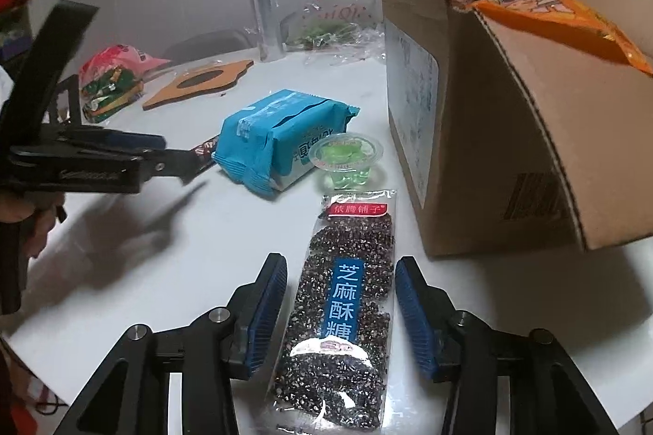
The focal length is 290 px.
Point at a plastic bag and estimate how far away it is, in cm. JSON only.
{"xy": [328, 384], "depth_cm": 8.4}
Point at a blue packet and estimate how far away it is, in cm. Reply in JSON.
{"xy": [266, 140], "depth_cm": 17.6}
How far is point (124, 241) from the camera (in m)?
0.165
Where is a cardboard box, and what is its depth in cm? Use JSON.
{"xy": [527, 140], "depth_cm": 8.6}
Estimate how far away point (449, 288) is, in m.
0.124
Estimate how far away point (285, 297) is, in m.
0.129
